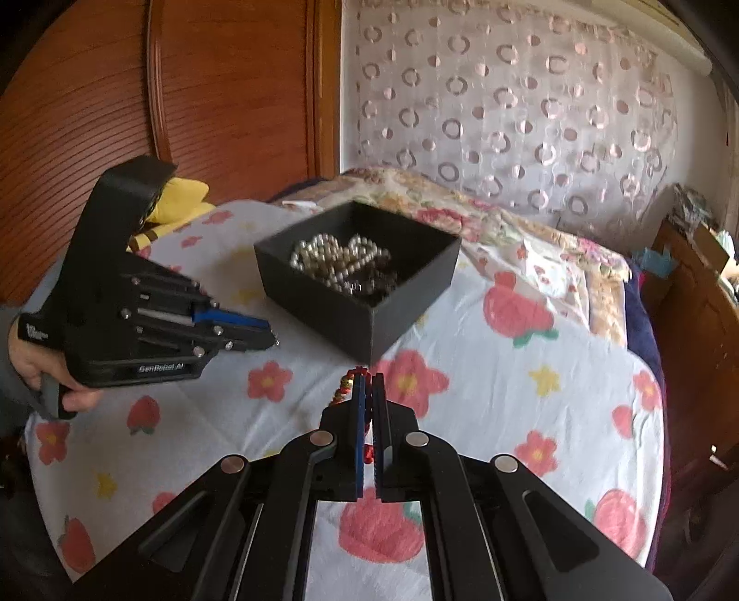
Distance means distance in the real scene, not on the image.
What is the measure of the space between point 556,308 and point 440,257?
0.607m

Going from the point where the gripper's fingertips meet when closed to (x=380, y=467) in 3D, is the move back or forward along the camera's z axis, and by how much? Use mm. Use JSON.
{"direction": "back", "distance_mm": 57}

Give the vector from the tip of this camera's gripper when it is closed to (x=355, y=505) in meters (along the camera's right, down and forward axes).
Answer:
(-0.008, 0.072, 0.004)

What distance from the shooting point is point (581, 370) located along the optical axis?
0.198m

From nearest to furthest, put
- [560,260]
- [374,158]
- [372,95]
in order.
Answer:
1. [560,260]
2. [372,95]
3. [374,158]

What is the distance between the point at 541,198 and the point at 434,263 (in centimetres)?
187.4

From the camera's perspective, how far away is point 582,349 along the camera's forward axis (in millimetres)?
215

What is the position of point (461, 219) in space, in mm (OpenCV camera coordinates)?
(361, -357, 1023)

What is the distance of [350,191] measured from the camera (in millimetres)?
1079

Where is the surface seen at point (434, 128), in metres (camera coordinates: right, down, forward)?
(0.457, -1.260, 1.633)

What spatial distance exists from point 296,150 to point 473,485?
1.327 meters

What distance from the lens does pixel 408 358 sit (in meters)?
0.210

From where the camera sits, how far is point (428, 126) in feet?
5.395

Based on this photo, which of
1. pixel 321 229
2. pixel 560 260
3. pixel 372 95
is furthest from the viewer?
pixel 372 95

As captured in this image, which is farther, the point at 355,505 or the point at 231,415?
the point at 231,415

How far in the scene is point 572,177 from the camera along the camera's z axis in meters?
1.319

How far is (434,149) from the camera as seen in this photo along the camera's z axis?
172.9 cm

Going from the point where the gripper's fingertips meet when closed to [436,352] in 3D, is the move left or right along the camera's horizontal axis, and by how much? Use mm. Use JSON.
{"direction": "right", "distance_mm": 52}

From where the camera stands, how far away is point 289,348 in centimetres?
21.4

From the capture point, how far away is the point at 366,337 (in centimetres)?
18.1

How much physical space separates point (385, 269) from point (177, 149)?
2.802 feet

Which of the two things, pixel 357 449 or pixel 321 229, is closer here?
pixel 357 449

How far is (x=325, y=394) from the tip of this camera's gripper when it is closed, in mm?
68

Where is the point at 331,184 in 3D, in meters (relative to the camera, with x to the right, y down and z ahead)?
(-0.159, -0.553, 1.145)

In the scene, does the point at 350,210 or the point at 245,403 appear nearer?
the point at 245,403

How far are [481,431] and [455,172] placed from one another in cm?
199.0

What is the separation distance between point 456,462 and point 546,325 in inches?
9.01
